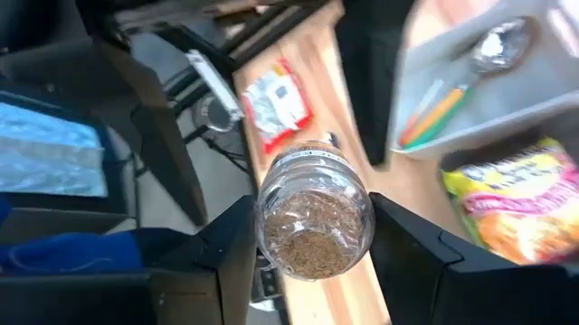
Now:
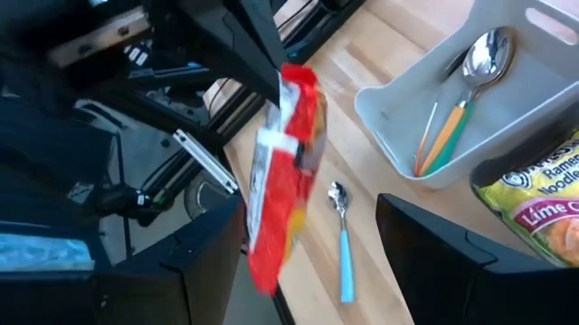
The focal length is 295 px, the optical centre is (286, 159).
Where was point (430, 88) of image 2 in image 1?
[442, 61]
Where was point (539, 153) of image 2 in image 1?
[503, 152]
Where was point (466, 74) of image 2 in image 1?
[475, 57]
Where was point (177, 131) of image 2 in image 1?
[191, 51]
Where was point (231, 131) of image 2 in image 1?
[244, 58]
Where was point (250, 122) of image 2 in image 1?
[263, 53]
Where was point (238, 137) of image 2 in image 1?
[249, 66]
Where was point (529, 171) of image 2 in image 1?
[486, 167]
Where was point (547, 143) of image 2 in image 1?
[517, 145]
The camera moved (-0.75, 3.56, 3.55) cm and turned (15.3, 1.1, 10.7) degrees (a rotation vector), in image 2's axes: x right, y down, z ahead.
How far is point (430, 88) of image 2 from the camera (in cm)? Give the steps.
Same point in image 1: (442, 61)
Lens distortion: small
Corrected for the turn = (442, 61) rotated by (-15.3, -1.1, -10.7) degrees = (413, 119)
Parallax in y = 119 - 88 = 31 px
Pixels from centre = 119 - 159 = -40 px
Depth = (focal length * move down - pixels from centre * move ahead) / parallax = (295 * 3.56 - (-40) * 3.55) / 31 = (1050.2 - (-142)) / 31 = 1192.2 / 31 = 38.5 cm
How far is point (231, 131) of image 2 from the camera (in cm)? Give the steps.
Same point in image 1: (244, 58)
Lens distortion: small
Corrected for the turn = (244, 58) rotated by (-15.3, -1.1, -10.7) degrees = (230, 149)
Parallax in y = 149 - 131 = 18 px
Pixels from centre = 149 - 159 = -10 px
Depth = (focal length * move down - pixels from centre * move ahead) / parallax = (295 * 3.56 - (-10) * 3.55) / 18 = (1050.2 - (-35.5)) / 18 = 1085.7 / 18 = 60.3 cm
